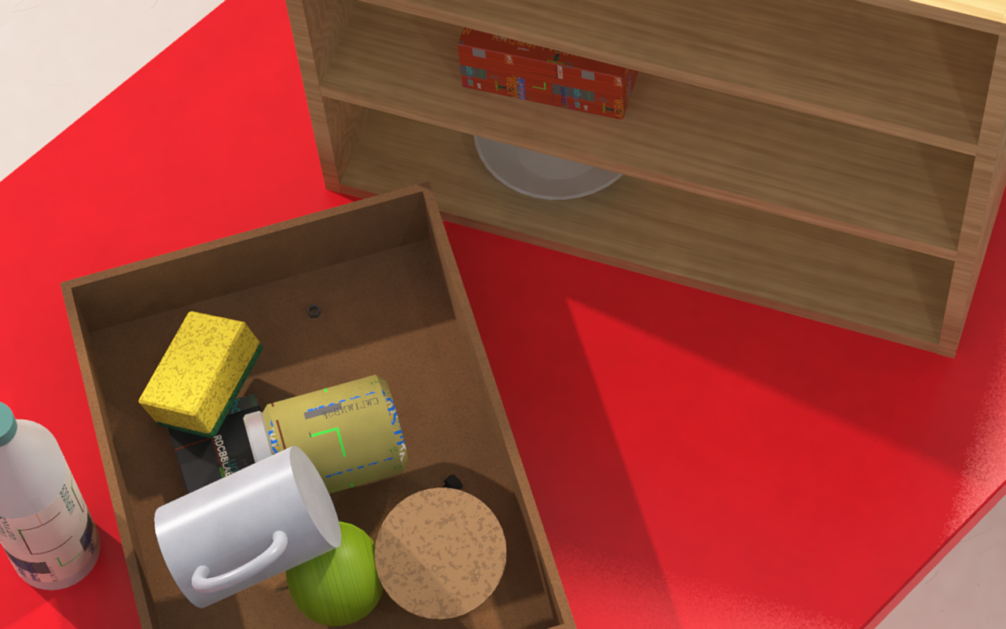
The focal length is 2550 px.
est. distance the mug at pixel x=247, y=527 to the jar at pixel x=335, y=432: 0.1 metres
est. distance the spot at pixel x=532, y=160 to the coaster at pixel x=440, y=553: 0.4 metres
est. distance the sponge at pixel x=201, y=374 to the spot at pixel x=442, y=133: 0.3 metres
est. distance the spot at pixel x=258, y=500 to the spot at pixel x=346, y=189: 0.4 metres
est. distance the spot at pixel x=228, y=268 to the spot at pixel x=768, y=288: 0.4 metres
